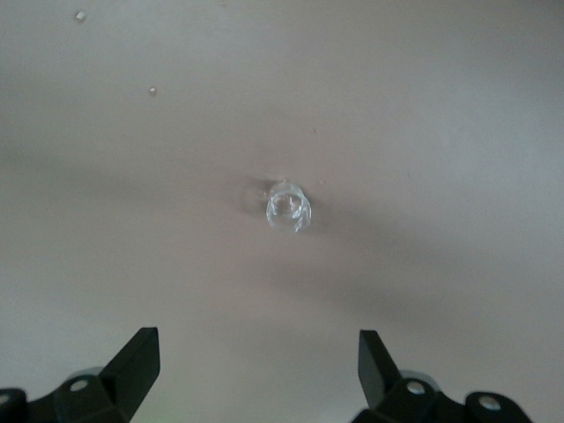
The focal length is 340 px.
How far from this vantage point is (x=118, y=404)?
11.6 centimetres

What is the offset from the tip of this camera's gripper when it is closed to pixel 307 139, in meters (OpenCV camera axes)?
(0.038, -0.147, 0.242)

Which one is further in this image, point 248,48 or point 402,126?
point 402,126

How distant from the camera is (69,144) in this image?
397mm

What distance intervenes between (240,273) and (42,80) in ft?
1.050

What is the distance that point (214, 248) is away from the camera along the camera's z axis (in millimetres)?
443

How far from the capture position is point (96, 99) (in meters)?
0.383

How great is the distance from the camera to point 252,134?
0.401 meters

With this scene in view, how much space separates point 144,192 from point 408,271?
0.359 meters

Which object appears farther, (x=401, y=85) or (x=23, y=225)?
(x=23, y=225)

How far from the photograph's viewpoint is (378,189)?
42.7 cm

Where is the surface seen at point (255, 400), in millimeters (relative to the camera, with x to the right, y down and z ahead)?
(-45, 290, 524)

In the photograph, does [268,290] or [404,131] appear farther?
[268,290]

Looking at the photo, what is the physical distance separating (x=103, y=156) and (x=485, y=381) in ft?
2.088

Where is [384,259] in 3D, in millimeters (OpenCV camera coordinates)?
(135, 62, 457)

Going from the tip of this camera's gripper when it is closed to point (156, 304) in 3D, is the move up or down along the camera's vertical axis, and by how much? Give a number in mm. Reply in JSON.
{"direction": "down", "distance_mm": 66}

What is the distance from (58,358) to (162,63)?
1.426 feet

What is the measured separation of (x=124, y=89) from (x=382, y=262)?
1.249 feet

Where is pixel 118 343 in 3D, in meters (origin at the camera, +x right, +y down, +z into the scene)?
(-0.236, 0.186, 0.482)

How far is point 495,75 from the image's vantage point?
0.390 meters

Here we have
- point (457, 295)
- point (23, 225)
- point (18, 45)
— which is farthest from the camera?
point (457, 295)

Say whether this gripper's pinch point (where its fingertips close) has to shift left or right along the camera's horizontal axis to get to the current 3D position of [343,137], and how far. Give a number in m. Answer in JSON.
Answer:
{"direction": "right", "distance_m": 0.081}

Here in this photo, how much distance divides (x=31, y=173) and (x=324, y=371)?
47.6 centimetres

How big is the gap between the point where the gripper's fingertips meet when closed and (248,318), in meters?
0.328

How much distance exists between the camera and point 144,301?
464 mm

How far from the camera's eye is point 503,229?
0.450 metres

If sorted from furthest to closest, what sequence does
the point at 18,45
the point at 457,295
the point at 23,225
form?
the point at 457,295, the point at 23,225, the point at 18,45
